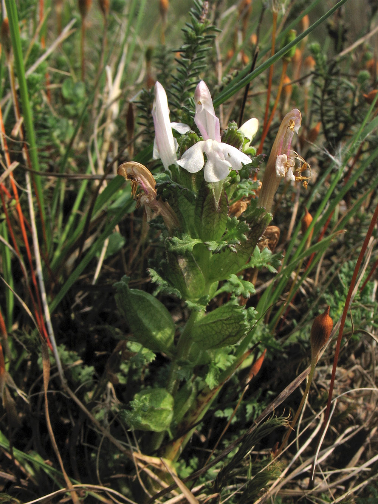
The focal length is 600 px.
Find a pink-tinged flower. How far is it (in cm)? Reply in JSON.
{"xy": [281, 158], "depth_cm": 13.3}
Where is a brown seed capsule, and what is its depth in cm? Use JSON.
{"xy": [320, 333], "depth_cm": 13.2}
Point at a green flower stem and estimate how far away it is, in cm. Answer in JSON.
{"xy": [174, 369], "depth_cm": 15.2}
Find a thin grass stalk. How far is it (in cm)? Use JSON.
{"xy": [42, 281], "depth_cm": 17.0}
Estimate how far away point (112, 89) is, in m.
0.23
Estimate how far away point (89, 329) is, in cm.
18.1
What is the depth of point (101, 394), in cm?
16.9
